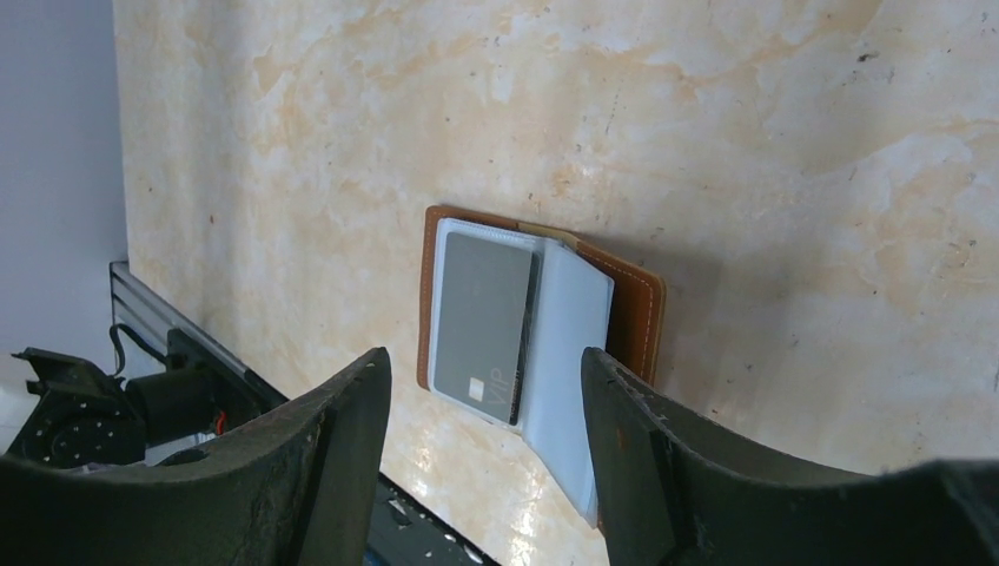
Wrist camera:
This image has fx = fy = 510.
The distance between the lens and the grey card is 9 in.
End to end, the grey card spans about 3 in.
